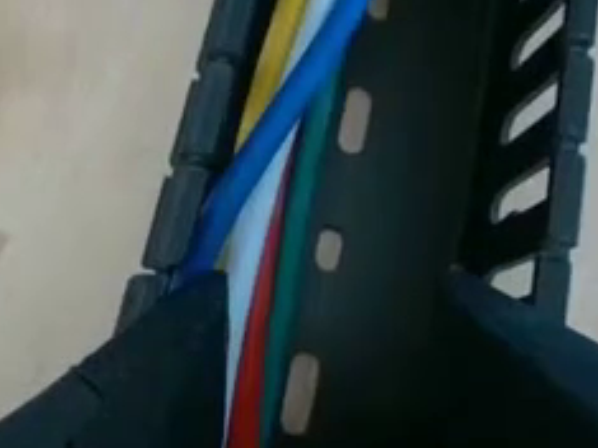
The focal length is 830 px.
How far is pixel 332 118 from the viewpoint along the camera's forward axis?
13.8 cm

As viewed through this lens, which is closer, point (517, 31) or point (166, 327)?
point (166, 327)

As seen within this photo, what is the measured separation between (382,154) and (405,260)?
1.8 centimetres

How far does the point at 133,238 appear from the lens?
0.443 feet

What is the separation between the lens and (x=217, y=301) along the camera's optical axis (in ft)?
0.316

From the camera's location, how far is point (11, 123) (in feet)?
0.446

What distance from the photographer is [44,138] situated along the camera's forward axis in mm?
136

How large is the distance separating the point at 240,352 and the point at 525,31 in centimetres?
7.3

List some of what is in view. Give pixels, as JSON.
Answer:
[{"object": "cables", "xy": [293, 90]}]

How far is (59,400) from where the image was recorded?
0.070 m

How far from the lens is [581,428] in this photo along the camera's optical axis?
0.070 meters

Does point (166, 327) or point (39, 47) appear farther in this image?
point (39, 47)

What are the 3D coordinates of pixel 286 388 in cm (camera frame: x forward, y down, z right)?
(12.9, 2.5, -0.2)

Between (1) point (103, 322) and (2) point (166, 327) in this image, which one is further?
(1) point (103, 322)

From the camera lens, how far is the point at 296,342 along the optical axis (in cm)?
13.1

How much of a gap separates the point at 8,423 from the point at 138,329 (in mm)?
22

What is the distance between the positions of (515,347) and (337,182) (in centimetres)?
5.9

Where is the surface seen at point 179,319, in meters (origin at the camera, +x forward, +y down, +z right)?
(0.089, 0.010, -0.013)
